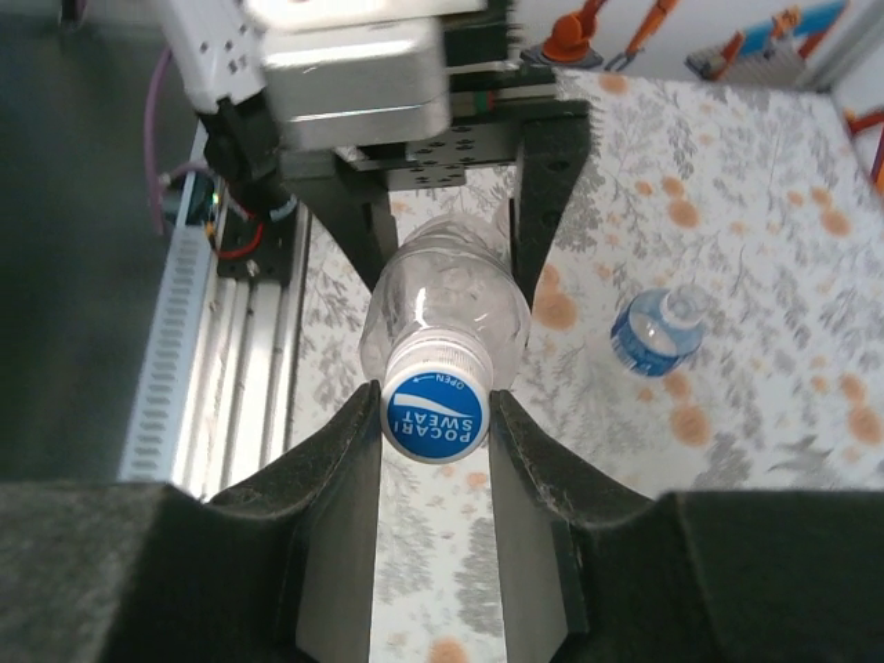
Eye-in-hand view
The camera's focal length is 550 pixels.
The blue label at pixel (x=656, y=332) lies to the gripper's right.
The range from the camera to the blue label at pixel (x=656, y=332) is 0.426 m.
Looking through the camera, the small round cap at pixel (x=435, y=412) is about 0.140 m away.
